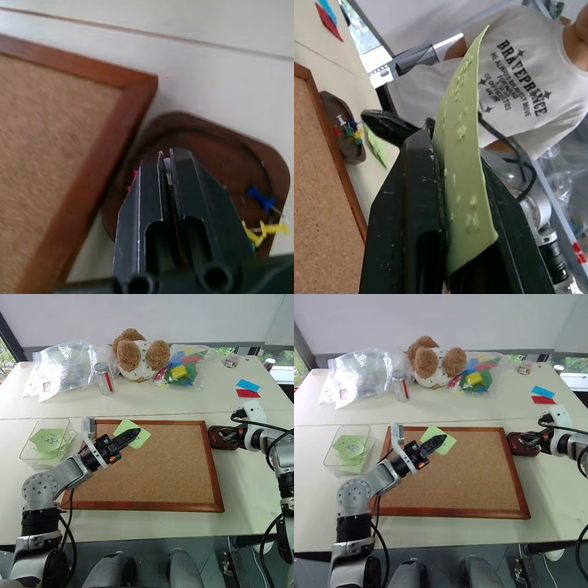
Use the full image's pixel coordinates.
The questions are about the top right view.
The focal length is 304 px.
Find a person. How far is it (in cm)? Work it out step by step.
Pixel: (528, 84)
Opposite edges: (500, 10), (580, 121)
Size in the image = sqrt((580 - 500)^2 + (121 - 10)^2) = 137 px
Real size: about 41.7 cm
Distance from the camera = focal length * real size / size in the image = 304 * 41.7 / 137 = 92.5 cm
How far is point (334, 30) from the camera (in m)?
0.58
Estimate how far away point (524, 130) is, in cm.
89.6
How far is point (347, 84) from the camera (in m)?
0.53
